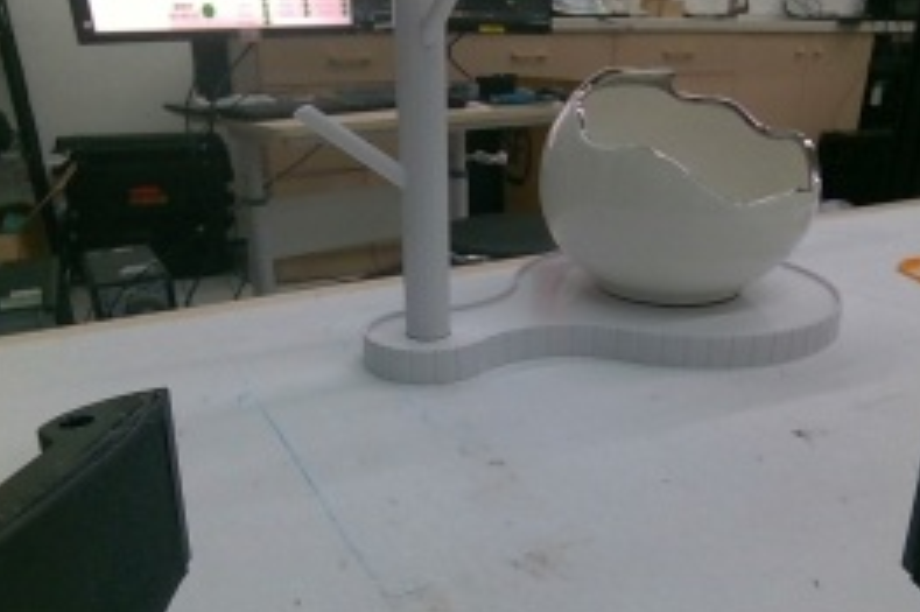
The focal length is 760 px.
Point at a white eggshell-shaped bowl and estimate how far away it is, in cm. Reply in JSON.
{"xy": [676, 187], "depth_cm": 32.8}
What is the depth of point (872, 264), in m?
0.494
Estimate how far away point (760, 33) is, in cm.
294.3
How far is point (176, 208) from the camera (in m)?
2.514
